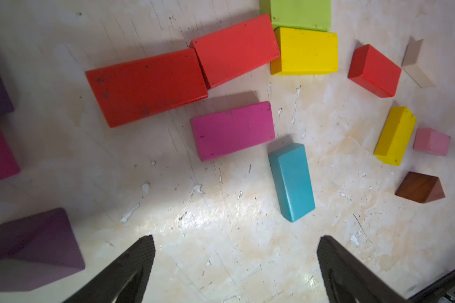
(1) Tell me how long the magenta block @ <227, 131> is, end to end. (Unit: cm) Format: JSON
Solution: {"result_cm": 6.1}
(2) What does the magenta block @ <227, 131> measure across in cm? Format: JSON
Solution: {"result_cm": 2.7}
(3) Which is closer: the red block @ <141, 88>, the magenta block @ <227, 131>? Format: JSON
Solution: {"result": "red block"}
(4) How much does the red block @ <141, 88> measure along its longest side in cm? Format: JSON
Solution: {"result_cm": 6.0}
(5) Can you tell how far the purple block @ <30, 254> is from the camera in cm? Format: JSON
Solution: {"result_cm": 8.1}
